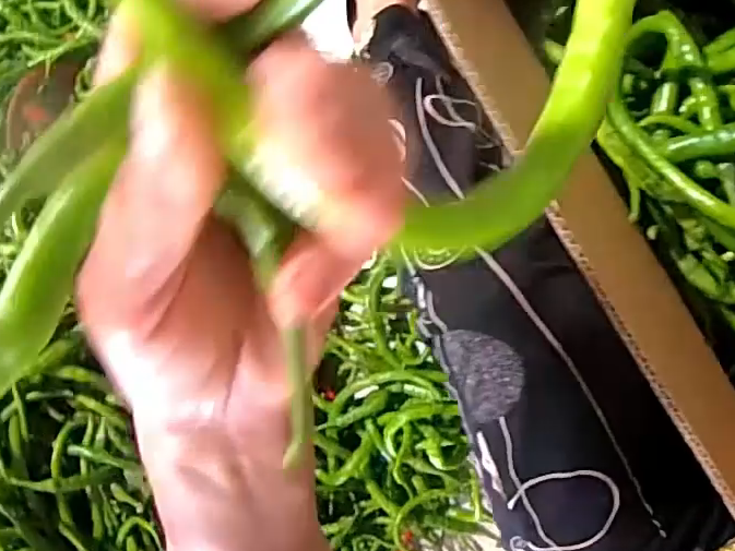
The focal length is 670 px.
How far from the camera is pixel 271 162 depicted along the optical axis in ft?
0.386

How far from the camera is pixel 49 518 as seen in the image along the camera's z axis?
2.072 feet

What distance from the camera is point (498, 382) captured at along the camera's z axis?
1.064ft

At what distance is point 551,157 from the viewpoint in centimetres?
15.9

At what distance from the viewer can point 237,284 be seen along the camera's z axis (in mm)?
170

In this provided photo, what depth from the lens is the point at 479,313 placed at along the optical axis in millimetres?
325

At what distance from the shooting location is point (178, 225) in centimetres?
13.3

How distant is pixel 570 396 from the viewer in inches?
12.82

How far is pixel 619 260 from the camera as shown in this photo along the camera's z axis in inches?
12.79
